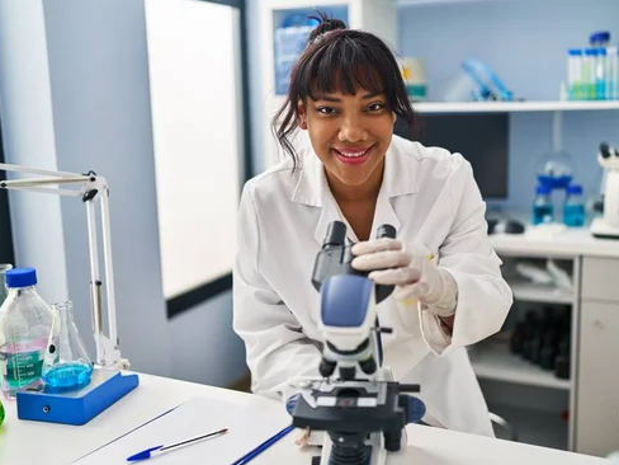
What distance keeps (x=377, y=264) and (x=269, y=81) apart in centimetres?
210

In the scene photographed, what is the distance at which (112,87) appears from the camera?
2260mm

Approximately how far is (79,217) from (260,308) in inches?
38.4

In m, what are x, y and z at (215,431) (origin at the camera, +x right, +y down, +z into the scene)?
(-0.16, 0.34, 1.17)

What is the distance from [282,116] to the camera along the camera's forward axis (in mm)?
1475

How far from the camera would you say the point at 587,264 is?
2.38 meters

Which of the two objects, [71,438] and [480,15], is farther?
[480,15]

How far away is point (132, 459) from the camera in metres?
1.08

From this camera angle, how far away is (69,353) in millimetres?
1303

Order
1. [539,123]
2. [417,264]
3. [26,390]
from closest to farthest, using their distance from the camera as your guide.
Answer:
[417,264] → [26,390] → [539,123]

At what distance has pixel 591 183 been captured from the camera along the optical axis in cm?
280

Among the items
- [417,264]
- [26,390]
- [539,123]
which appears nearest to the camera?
[417,264]

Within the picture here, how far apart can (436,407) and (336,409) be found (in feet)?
2.23

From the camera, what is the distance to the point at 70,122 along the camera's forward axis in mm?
2092

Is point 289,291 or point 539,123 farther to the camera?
point 539,123

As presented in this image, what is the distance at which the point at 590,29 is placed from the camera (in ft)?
8.81

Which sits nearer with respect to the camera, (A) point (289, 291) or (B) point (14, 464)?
(B) point (14, 464)

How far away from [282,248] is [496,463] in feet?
2.04

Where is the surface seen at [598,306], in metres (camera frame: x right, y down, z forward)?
(1.02, 0.26, 2.39)

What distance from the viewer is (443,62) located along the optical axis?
297 centimetres

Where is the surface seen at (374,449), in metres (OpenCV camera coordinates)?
(0.10, 0.31, 0.99)

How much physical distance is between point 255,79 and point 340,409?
103 inches

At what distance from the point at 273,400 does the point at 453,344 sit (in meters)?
0.36
